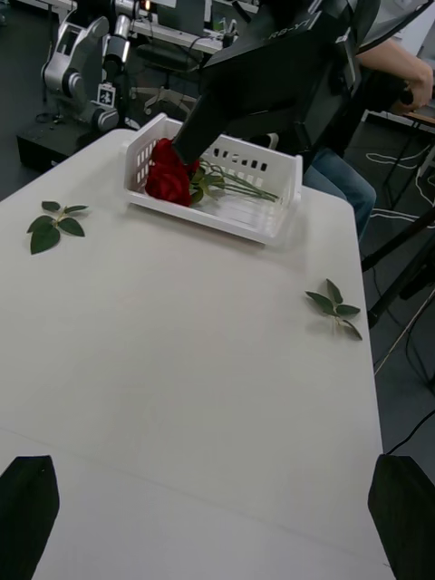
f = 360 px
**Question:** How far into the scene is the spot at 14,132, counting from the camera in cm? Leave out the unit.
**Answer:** 246.1

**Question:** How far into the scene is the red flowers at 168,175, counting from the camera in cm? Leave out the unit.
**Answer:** 71.4

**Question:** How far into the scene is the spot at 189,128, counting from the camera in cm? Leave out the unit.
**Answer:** 27.5

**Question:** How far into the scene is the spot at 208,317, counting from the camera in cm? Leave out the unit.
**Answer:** 57.3

